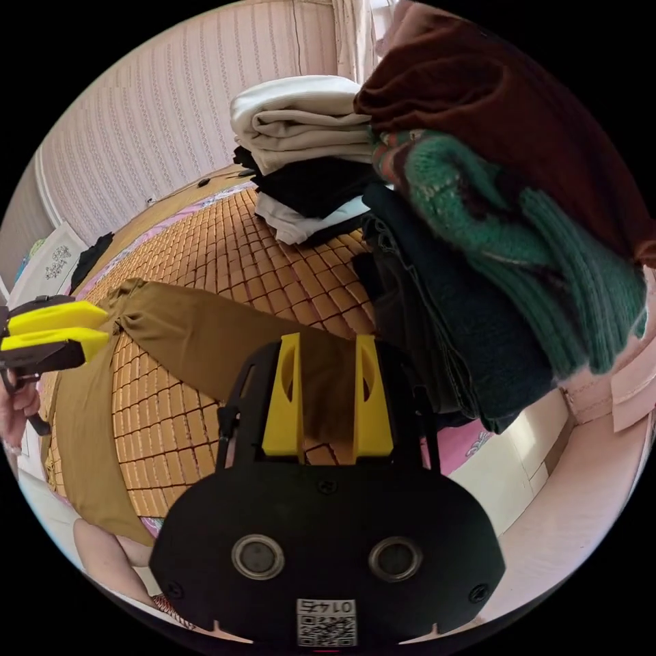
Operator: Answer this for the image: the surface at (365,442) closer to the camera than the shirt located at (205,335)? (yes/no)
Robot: yes
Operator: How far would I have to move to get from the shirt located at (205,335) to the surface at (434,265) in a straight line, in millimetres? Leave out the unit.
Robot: 283
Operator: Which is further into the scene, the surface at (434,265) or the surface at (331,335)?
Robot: surface at (331,335)
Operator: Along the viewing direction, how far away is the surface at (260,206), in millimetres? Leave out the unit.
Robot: 372
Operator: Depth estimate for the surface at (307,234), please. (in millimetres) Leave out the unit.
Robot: 300
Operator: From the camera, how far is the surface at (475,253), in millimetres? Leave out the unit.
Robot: 79
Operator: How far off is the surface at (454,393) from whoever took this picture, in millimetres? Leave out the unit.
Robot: 128
